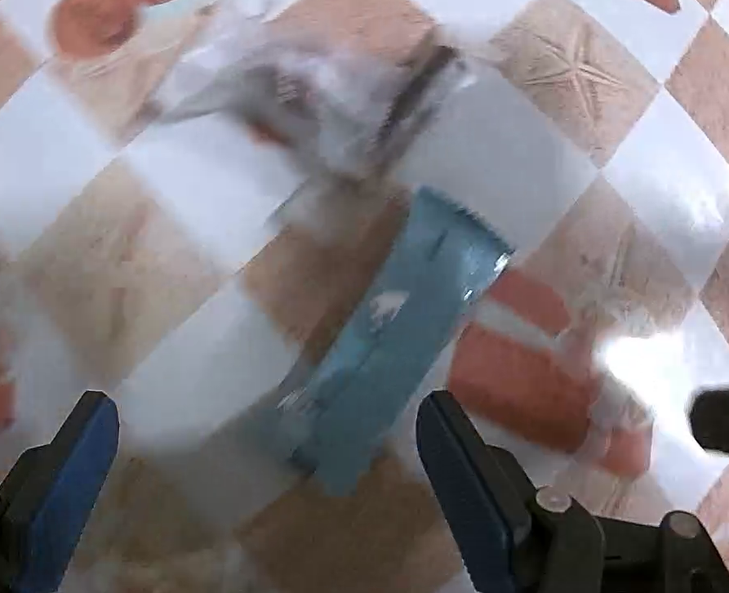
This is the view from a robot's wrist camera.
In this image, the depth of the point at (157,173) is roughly 160 millimetres.
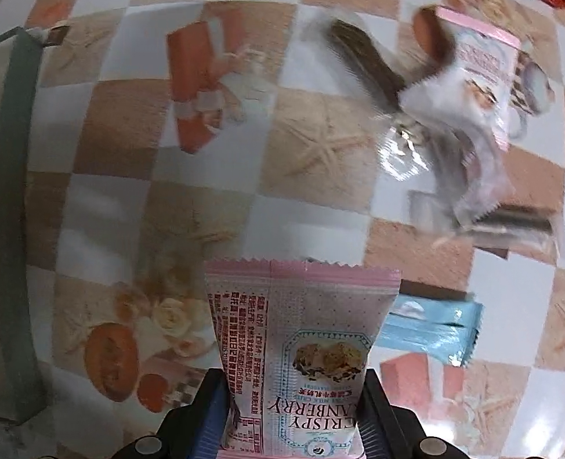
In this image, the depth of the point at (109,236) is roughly 211 millimetres.
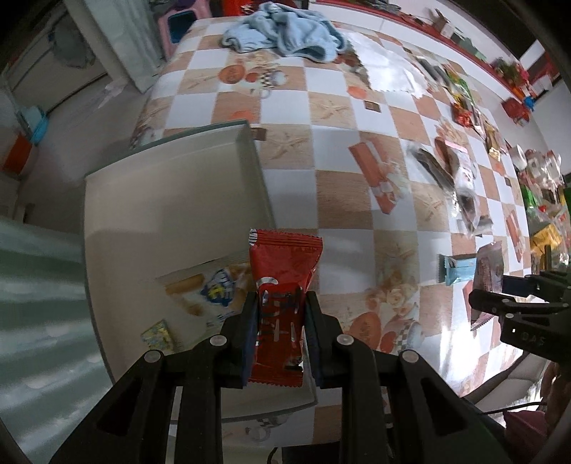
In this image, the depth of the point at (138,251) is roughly 193 millimetres.
